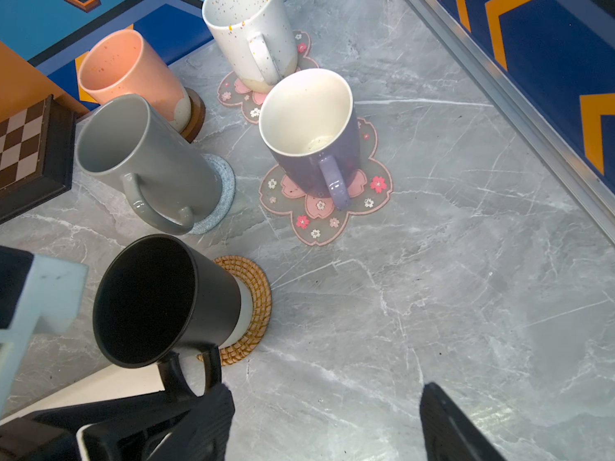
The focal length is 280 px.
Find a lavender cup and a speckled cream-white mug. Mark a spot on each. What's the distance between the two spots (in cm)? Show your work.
Lavender cup: pixel (307, 115), depth ≈ 29.5 cm
Speckled cream-white mug: pixel (247, 24), depth ≈ 29.3 cm
Difference in the image plane ≈ 10.9 cm
Depth difference = 29.5 − 29.3 = 0.2 cm
Straight-line distance = √(difference in the image plane² + depth difference²) = √(10.9² + 0.2²) = 10.9 cm
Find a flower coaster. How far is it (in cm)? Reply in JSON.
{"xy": [319, 222], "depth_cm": 30.6}
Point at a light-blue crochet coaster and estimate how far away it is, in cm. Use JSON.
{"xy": [203, 225], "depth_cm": 33.8}
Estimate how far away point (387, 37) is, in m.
0.366
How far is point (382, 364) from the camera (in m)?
0.248
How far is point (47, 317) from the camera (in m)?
0.117
